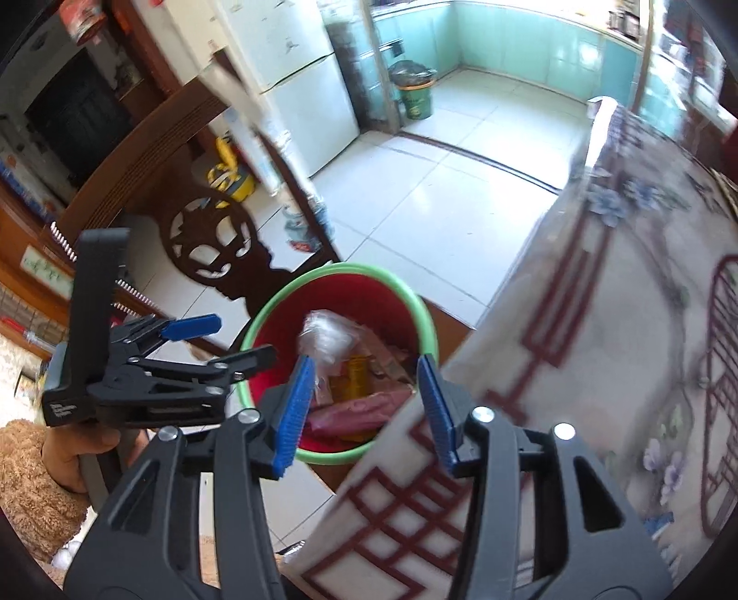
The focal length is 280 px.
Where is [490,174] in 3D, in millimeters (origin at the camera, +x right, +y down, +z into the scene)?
(619, -580, 1252)

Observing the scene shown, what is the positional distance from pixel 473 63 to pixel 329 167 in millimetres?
1852

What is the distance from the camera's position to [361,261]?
1189 mm

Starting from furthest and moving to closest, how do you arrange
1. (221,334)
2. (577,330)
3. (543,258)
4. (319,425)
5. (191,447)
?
1. (221,334)
2. (319,425)
3. (543,258)
4. (577,330)
5. (191,447)

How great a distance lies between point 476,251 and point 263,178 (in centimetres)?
85.7

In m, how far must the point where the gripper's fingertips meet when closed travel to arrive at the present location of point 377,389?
0.323

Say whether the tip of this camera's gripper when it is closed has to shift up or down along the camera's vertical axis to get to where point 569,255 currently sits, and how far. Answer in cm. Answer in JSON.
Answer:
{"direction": "up", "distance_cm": 6.8}

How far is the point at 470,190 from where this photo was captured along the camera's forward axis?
4.036 feet

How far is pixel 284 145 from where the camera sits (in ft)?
1.376

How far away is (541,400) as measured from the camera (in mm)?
174

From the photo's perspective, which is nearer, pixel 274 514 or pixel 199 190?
pixel 199 190

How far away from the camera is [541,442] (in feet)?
0.220

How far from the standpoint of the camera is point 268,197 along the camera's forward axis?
5.122 feet

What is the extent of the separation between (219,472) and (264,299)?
0.544 meters

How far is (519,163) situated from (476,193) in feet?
1.214

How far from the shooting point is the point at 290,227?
605 mm

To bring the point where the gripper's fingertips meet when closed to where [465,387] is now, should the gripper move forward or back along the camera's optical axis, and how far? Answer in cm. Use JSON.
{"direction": "forward", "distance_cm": 6.9}

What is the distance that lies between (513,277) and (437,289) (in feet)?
2.648

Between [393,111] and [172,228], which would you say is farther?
[393,111]

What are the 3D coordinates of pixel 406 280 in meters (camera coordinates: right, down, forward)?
(0.151, -0.035, 1.094)

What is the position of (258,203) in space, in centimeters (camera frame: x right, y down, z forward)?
(-65.6, -51.6, 156.1)

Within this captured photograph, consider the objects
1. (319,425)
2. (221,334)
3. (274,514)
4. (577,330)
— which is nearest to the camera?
(577,330)

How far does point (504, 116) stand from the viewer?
4.852ft

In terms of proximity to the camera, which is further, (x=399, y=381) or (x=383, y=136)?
(x=383, y=136)

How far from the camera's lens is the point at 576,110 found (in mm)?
1400

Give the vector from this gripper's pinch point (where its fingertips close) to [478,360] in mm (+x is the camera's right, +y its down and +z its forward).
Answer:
(86, 20, 79)

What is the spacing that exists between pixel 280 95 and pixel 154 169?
1084 mm
